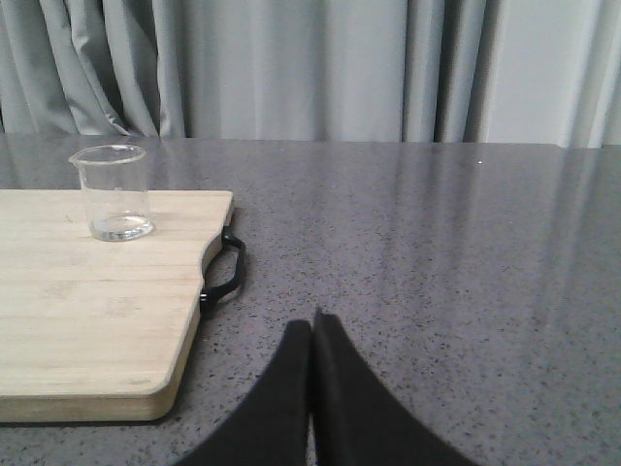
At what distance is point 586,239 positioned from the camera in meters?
0.415

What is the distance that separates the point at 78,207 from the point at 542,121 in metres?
0.666

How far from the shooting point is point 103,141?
721mm

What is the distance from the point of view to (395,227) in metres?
0.433

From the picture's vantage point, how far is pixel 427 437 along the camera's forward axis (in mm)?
67

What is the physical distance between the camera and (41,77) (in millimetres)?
726

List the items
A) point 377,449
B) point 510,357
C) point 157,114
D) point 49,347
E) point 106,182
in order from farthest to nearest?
point 157,114
point 106,182
point 510,357
point 49,347
point 377,449

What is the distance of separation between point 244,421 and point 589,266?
369mm

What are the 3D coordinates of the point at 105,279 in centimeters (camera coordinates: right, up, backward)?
(-13.0, -3.5, -29.8)

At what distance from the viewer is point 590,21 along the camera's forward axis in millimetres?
671

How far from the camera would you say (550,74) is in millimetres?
713

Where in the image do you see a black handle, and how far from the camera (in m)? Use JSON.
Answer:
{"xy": [224, 271], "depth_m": 0.348}

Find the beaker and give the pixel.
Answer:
(113, 192)

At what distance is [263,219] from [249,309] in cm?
15.5

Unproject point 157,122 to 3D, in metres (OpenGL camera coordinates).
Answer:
(-0.249, 0.159, -0.762)

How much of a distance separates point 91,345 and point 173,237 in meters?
0.133

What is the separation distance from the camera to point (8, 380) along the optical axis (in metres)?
0.212

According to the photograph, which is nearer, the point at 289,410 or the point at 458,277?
the point at 289,410

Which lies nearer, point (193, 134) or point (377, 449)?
point (377, 449)
